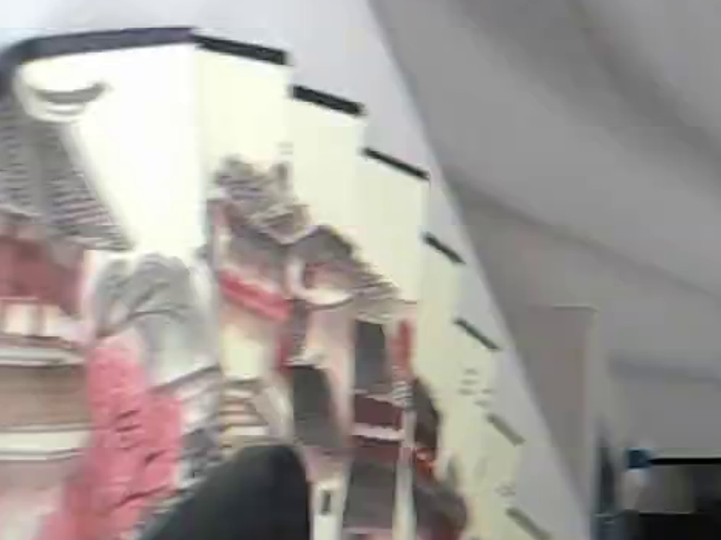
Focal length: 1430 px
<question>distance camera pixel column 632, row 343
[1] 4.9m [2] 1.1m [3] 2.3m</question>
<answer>[3] 2.3m</answer>
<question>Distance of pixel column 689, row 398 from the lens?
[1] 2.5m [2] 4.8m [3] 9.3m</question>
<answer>[1] 2.5m</answer>
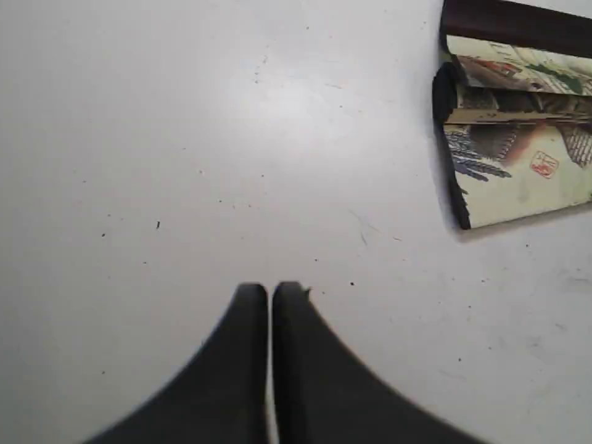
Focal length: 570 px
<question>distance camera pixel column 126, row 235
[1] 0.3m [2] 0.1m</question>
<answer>[1] 0.3m</answer>
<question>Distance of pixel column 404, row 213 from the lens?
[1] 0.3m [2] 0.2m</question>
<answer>[1] 0.3m</answer>
